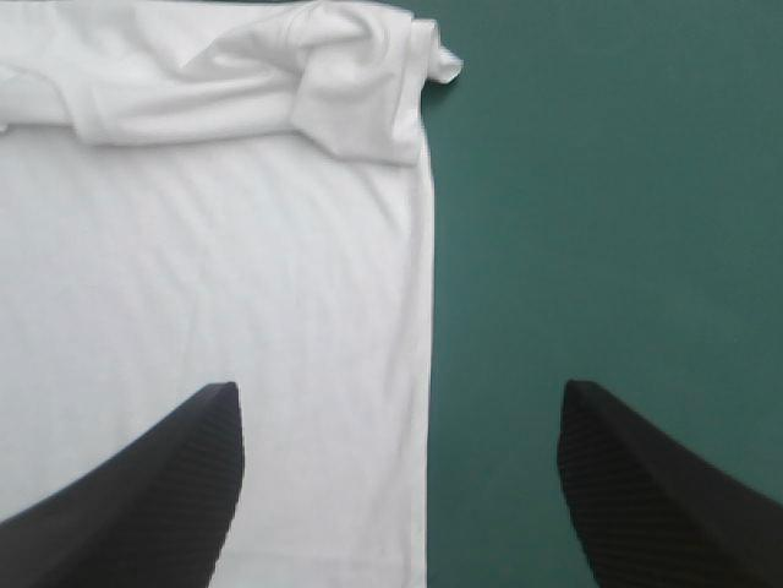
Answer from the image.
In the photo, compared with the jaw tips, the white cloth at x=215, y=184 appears higher.
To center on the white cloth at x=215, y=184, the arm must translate left.
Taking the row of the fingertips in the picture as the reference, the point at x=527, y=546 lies below it.
